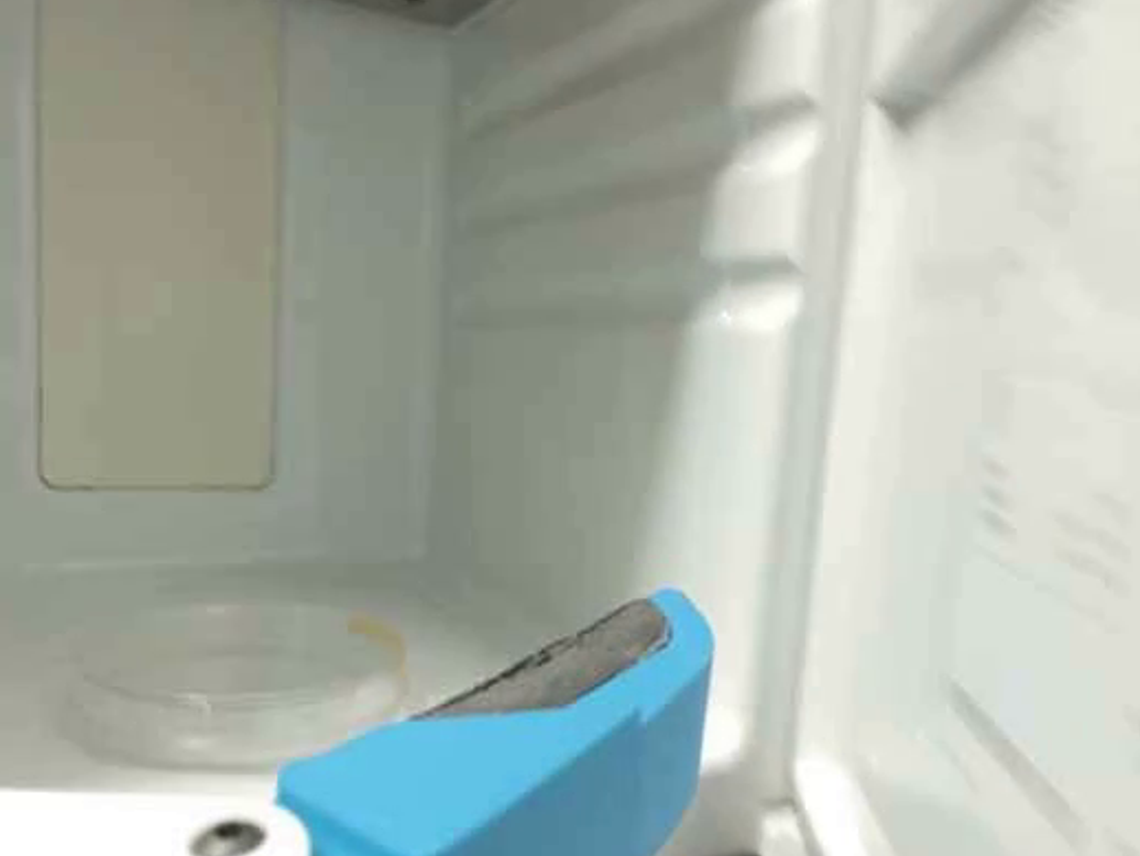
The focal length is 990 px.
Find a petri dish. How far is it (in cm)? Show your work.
Pixel: (205, 685)
Endpoints: (69, 686), (403, 686)
Size in pixels = 403 - 69 = 334 px
Real size: about 10.7 cm
Depth = focal length * real size / size in pixels = 990 * 10.7 / 334 = 31.7 cm
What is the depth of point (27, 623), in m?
0.39
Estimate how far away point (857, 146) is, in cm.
25.3
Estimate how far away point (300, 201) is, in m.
0.47
